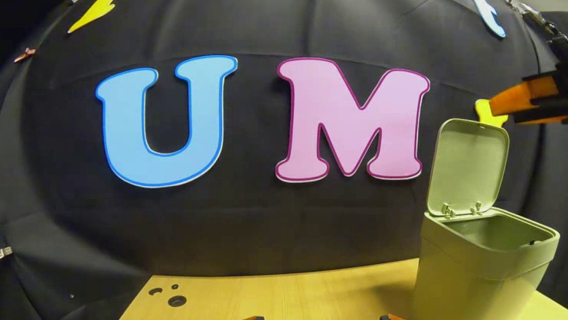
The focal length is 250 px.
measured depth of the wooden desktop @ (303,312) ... 45.2cm
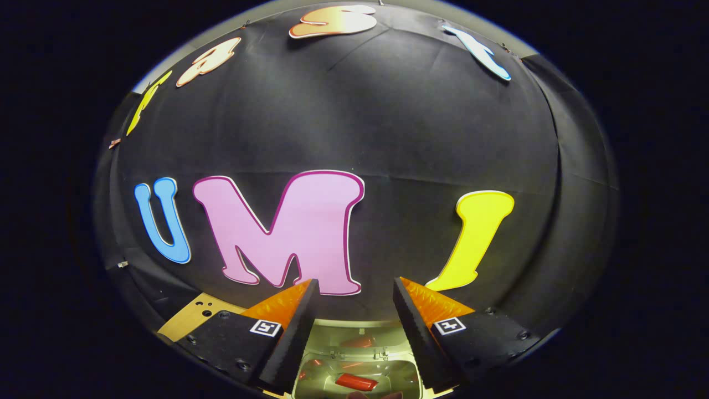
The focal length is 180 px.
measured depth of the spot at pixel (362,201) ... 26.8cm
